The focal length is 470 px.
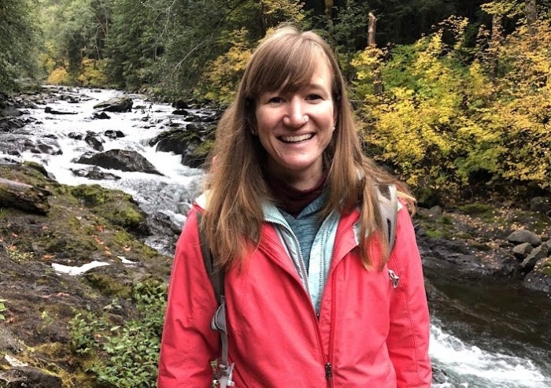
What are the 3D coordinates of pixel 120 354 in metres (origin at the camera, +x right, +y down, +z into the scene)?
(-1.18, 1.23, 3.61)

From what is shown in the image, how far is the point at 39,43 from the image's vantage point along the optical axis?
19.2 meters

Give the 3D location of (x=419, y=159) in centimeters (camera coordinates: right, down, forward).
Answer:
(368, -88, 1203)

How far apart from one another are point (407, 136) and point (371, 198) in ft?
33.7

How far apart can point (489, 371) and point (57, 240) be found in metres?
6.01

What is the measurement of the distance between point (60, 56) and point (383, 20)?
5030 centimetres

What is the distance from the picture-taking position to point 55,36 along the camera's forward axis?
182 ft

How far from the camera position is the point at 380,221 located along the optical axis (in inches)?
69.0

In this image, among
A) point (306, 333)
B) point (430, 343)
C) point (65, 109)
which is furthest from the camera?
point (65, 109)

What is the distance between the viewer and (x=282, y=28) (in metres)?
1.80

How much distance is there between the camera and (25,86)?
3092 centimetres

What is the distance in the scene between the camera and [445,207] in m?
12.4

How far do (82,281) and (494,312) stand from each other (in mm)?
6604

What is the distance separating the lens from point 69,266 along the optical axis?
5664 millimetres

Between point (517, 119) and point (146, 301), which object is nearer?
point (146, 301)

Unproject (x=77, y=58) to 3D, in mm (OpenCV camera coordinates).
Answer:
(-23832, -16299, 56781)

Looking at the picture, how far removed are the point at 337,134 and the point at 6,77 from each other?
18.5m

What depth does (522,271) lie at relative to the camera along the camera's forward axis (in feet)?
30.8

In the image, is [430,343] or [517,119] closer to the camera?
[430,343]

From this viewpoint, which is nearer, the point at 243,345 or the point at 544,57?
the point at 243,345

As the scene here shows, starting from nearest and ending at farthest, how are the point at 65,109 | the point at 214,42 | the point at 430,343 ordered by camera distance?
1. the point at 430,343
2. the point at 214,42
3. the point at 65,109

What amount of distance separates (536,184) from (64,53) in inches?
2283

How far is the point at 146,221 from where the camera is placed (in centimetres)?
983
